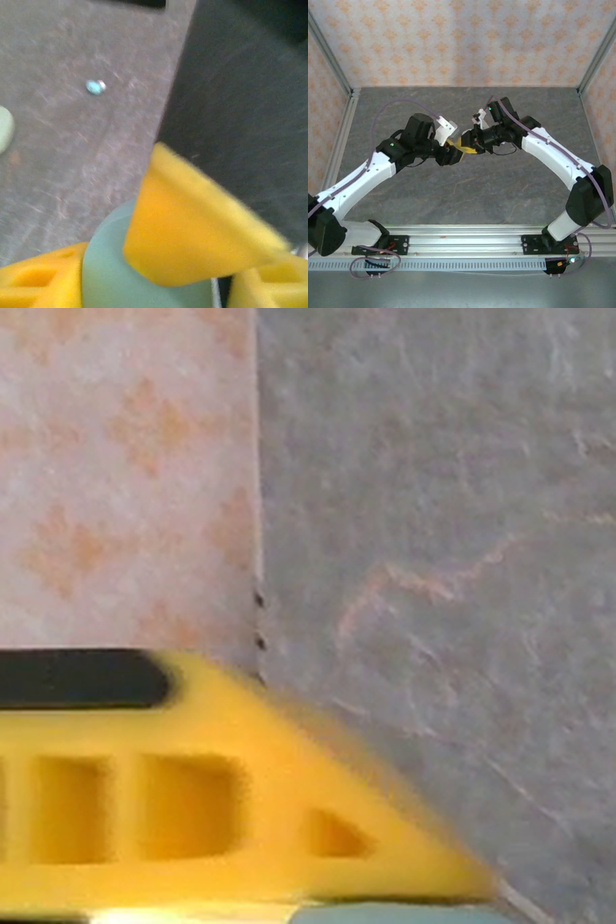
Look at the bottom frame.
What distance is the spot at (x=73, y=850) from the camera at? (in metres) approximately 0.103 m
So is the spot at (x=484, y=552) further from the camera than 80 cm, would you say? no
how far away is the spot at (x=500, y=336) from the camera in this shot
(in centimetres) approximately 41.4 cm
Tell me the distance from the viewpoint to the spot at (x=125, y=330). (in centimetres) approximately 66.8 cm
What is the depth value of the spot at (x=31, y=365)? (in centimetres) approximately 64.9 cm
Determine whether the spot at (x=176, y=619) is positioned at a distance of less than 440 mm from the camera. no
